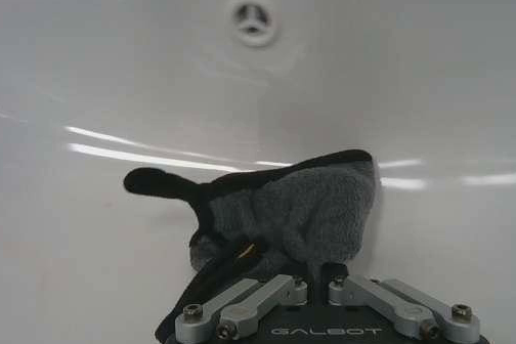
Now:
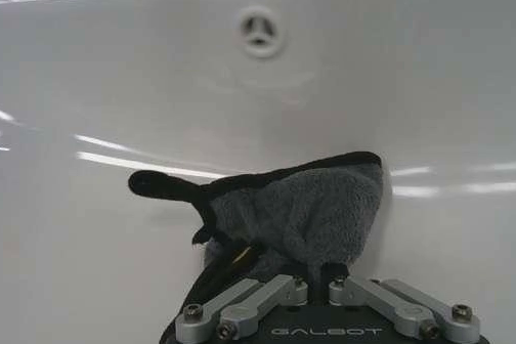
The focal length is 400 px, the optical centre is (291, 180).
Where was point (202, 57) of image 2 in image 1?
[192, 46]
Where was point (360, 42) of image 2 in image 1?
[357, 32]
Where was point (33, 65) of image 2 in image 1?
[12, 52]
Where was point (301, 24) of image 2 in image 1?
[296, 12]
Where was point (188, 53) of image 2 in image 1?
[178, 42]
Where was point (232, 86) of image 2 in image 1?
[225, 76]
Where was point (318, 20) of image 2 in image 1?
[314, 9]
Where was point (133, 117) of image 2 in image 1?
[121, 106]
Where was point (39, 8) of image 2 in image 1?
out of view
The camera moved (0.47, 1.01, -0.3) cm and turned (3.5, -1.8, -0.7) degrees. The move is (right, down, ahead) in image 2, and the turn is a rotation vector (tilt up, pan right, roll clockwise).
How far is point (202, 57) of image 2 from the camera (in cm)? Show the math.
Match in image 1: (192, 46)
Lens distortion: small
With the camera's turn undone = (192, 46) rotated by (-3.5, 1.8, 0.7) degrees = (208, 72)
Disparity in y = 72 - 57 = 15 px
Pixels from centre = 72 - 180 = -108 px
Depth = (focal length * move down - pixels from centre * move ahead) / disparity = (400 * 1.01 - (-108) * (-0.3)) / 15 = (404 - 32.4) / 15 = 371.6 / 15 = 24.8 cm
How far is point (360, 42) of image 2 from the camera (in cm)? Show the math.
Match in image 1: (357, 32)
Lens distortion: small
With the camera's turn undone = (357, 32) rotated by (-3.5, 1.8, 0.7) degrees = (370, 59)
Disparity in y = 59 - 42 = 17 px
Pixels from centre = 59 - 180 = -121 px
Depth = (focal length * move down - pixels from centre * move ahead) / disparity = (400 * 1.01 - (-121) * (-0.3)) / 17 = (404 - 36.3) / 17 = 367.7 / 17 = 21.6 cm
